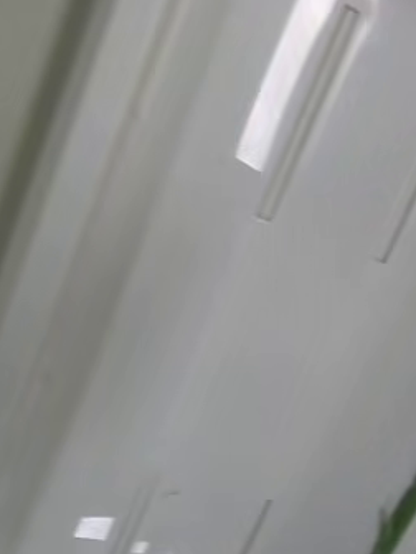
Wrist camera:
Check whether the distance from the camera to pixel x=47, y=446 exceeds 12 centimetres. Yes.
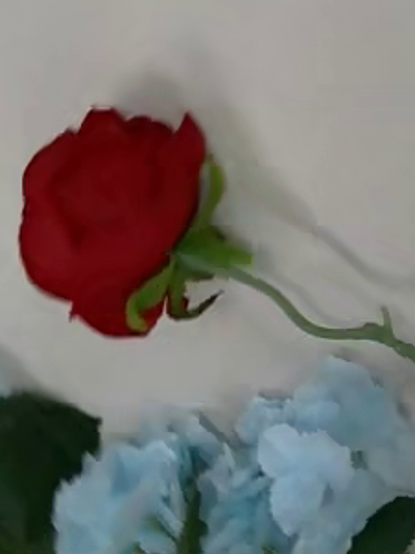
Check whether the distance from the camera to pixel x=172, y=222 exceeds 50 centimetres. No.
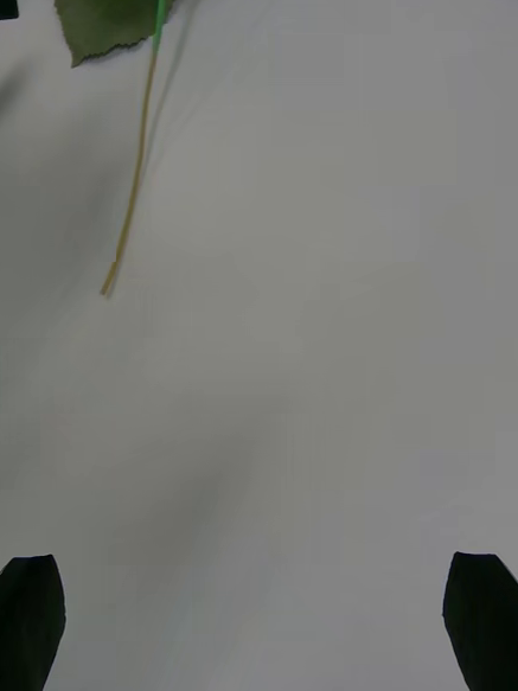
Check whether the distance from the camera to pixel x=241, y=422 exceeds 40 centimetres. No.
